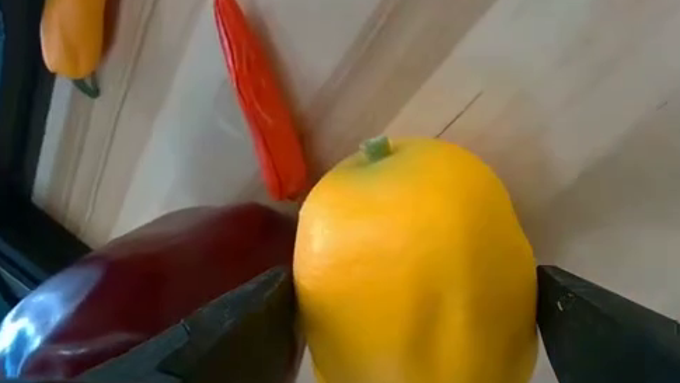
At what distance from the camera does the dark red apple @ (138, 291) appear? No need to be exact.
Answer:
Around 11 centimeters
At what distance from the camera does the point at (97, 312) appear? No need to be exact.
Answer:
Around 10 centimeters
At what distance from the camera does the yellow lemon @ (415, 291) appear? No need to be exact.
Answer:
Around 8 centimeters
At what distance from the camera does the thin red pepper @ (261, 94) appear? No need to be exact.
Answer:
Around 12 centimeters
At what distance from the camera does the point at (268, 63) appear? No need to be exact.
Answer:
Around 13 centimeters
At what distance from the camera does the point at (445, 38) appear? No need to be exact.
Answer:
Around 10 centimeters
